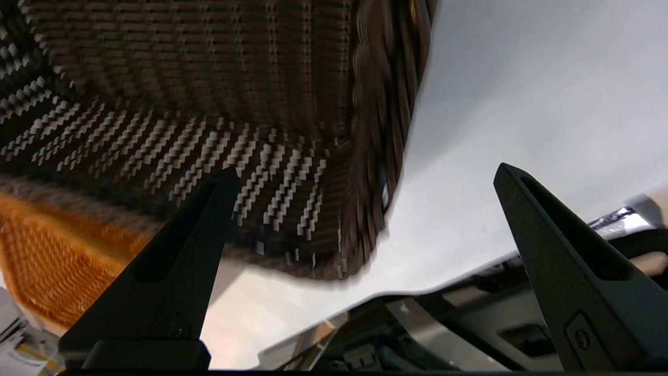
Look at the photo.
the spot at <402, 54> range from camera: 16.1 cm.
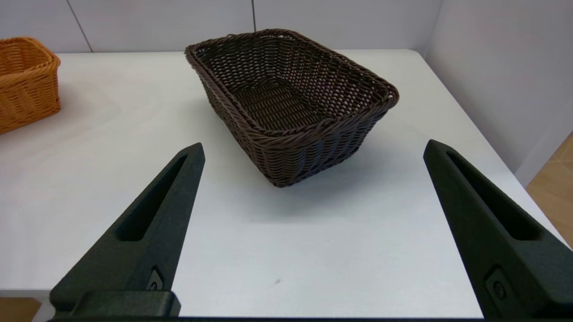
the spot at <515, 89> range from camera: 40.6 cm.
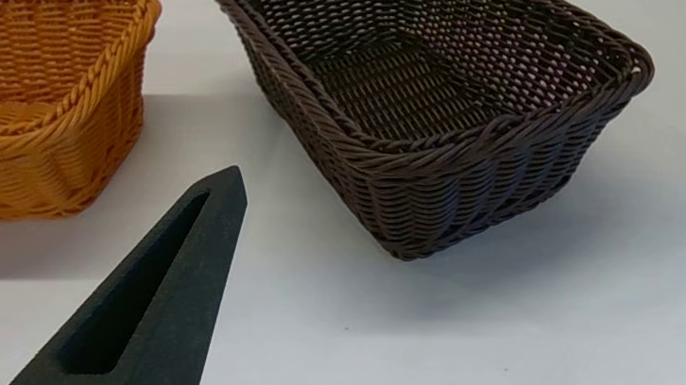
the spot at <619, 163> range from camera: 40.9 cm.
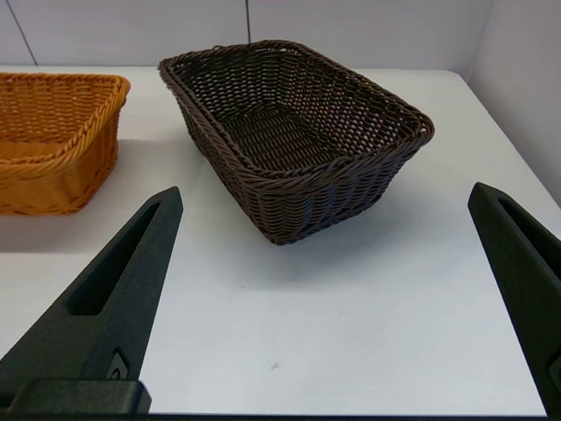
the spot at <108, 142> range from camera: 43.2 cm.
